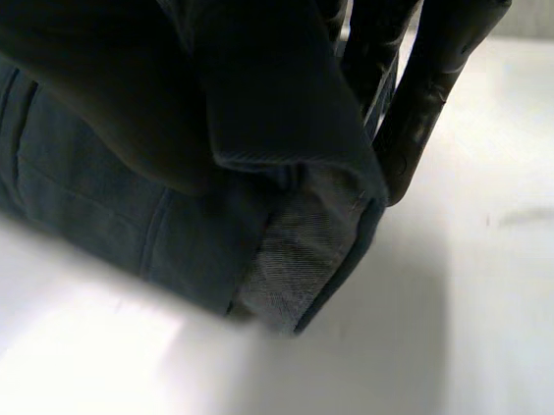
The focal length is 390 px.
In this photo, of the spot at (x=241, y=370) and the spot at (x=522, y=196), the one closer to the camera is the spot at (x=241, y=370).
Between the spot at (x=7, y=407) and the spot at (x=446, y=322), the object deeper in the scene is the spot at (x=446, y=322).
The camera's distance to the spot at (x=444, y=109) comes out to 337 millimetres.
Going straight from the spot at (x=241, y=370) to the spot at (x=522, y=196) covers 192 millimetres.
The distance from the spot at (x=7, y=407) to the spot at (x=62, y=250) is 71 millimetres.
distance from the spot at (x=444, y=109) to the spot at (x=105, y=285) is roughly 303 millimetres
